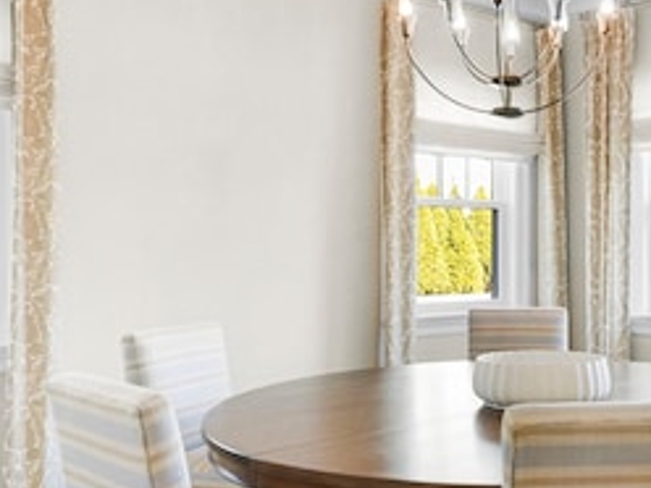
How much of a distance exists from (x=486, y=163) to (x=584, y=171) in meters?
0.60

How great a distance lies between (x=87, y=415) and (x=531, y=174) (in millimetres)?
3784

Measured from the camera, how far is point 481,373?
2161 millimetres

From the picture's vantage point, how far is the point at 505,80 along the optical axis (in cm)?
219

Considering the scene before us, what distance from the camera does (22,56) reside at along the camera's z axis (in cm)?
349

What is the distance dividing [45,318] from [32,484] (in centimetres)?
63

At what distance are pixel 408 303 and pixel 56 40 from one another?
1.93m

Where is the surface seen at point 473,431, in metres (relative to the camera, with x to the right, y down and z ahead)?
(0.34, 0.44, 1.91)

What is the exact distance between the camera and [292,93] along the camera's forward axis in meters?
4.21

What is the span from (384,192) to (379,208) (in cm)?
11

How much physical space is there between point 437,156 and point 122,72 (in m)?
1.79

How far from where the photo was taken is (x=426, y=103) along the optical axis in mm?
4577

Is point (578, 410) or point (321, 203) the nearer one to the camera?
point (578, 410)

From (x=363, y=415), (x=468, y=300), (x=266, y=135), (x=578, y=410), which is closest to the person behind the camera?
(x=578, y=410)

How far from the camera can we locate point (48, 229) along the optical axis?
137 inches

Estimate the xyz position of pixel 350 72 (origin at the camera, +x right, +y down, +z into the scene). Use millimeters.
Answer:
(149, -861, 4372)

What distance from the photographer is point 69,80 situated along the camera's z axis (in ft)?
12.1

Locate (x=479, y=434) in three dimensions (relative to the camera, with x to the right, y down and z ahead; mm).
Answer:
(352, 435, 1877)

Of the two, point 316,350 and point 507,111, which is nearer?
point 507,111

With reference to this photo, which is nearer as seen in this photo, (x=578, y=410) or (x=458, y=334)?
(x=578, y=410)

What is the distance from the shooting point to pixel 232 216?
4038mm

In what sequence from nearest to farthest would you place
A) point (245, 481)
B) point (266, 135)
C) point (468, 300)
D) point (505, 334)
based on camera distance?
1. point (245, 481)
2. point (505, 334)
3. point (266, 135)
4. point (468, 300)

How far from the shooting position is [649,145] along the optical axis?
14.4ft
